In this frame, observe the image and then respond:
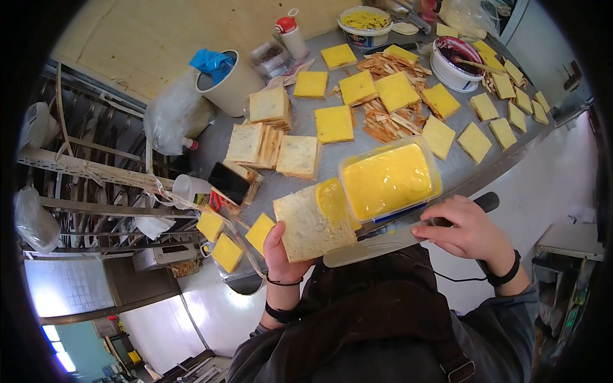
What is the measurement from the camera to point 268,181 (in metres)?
0.620

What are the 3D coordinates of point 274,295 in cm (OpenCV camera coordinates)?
(-6.9, 18.1, 32.4)

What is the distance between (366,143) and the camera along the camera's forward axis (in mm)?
546

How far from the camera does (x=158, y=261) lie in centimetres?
100.7

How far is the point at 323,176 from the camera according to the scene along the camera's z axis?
1.907 feet

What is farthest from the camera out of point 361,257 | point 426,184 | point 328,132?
point 328,132

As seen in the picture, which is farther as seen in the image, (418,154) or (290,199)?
(418,154)

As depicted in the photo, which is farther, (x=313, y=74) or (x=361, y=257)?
(x=313, y=74)

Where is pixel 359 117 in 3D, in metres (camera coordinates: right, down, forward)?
(0.147, -0.248, 0.562)

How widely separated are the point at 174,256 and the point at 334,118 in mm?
1425

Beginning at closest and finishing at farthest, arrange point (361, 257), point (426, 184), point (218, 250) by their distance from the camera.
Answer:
1. point (361, 257)
2. point (426, 184)
3. point (218, 250)

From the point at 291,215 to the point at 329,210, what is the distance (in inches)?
2.32

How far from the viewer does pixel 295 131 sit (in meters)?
0.615

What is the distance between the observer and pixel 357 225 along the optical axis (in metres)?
0.534

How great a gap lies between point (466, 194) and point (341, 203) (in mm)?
487

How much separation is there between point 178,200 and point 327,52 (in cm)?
75.5

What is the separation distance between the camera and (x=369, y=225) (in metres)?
0.540

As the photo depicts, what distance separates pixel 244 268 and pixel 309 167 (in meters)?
0.398

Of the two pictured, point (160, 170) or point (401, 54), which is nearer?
point (401, 54)

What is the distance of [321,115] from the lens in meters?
0.560

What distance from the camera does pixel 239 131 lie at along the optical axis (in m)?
0.512

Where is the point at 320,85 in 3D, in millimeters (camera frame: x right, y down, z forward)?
(30, -371, 577)

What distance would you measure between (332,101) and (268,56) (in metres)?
0.358
